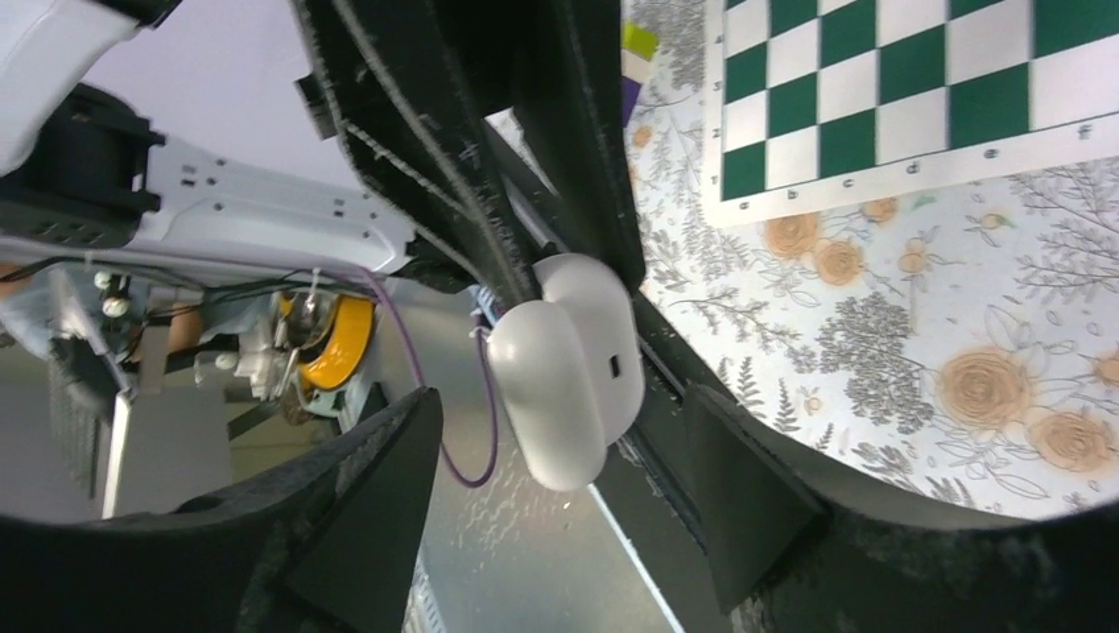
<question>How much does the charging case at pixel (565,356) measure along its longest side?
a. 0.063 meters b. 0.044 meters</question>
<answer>a</answer>
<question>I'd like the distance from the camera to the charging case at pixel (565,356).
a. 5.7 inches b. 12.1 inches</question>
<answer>a</answer>
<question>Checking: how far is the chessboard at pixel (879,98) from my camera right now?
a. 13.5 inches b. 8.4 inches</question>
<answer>a</answer>
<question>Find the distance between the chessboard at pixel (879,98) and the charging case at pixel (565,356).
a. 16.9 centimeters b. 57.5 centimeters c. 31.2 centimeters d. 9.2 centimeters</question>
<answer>c</answer>
